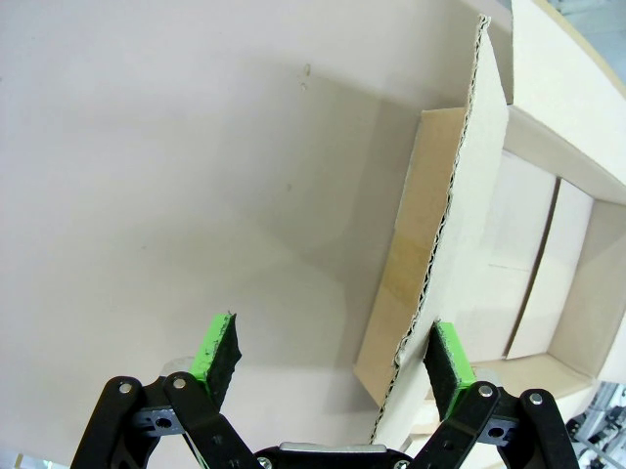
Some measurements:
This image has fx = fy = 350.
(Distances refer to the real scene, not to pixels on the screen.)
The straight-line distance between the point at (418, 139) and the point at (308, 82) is 4.1 inches.
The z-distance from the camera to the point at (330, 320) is 12.1 inches.
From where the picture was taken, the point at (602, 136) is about 9.3 inches away.
